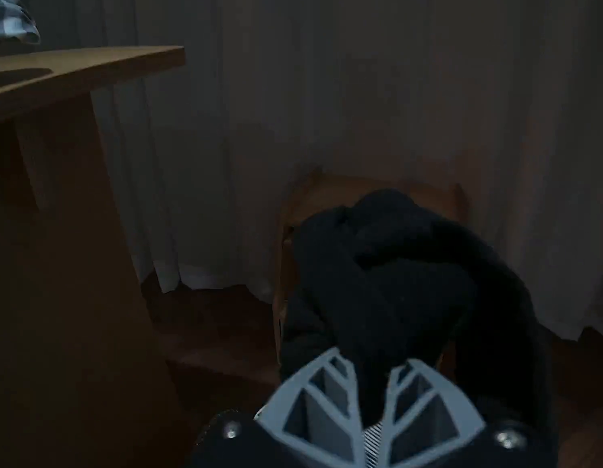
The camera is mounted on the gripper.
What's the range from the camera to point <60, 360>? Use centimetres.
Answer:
39.4 cm
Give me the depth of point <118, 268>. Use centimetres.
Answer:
47.8 cm
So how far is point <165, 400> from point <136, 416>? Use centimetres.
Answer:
8.3 cm
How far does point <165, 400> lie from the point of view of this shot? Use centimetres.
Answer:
62.3 cm
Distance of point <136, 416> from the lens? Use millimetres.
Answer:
542 mm
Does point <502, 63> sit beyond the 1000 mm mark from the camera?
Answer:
No
